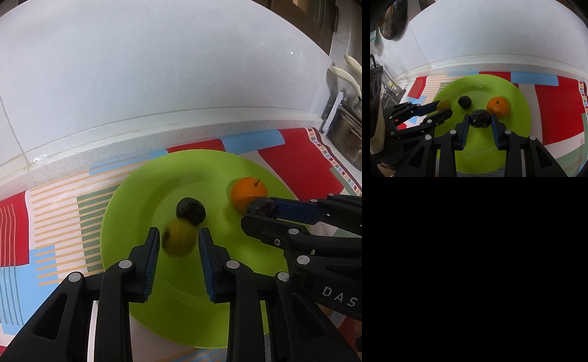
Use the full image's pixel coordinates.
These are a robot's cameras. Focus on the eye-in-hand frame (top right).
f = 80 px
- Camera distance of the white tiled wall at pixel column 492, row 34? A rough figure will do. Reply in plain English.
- 155 millimeters from the camera.
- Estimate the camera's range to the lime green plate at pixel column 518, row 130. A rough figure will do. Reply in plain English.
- The lime green plate at pixel column 518, row 130 sits about 123 millimeters away.
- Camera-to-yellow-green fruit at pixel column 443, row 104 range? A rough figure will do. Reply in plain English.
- 141 millimeters or so.
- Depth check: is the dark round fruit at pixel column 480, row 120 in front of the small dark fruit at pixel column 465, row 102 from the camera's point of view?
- yes
